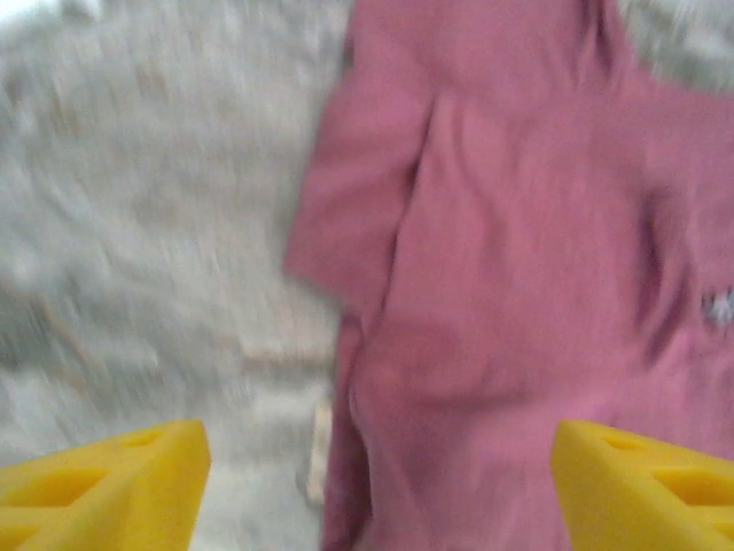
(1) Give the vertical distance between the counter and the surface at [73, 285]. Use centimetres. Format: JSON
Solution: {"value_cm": 0.0}
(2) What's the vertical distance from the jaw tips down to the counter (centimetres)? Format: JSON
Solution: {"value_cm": 11.9}
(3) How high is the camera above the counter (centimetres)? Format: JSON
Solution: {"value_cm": 21.6}
